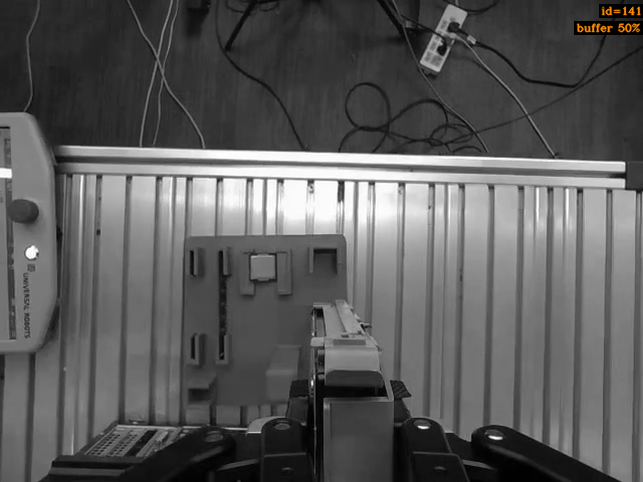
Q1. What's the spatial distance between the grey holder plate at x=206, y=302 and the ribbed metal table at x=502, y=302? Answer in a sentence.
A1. The grey holder plate at x=206, y=302 and the ribbed metal table at x=502, y=302 are 38.9 centimetres apart.

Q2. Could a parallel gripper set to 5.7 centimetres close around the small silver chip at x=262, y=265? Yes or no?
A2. yes

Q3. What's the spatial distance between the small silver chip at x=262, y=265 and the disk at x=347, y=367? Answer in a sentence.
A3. Taking depth into account, the small silver chip at x=262, y=265 and the disk at x=347, y=367 are 39.1 centimetres apart.

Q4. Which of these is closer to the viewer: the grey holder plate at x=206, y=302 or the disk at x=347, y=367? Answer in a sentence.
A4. Of the two, the grey holder plate at x=206, y=302 and the disk at x=347, y=367, the one nearest the camera is the disk.

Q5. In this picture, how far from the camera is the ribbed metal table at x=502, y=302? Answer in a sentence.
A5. The estimated depth of the ribbed metal table at x=502, y=302 from the camera is 52.7 centimetres.

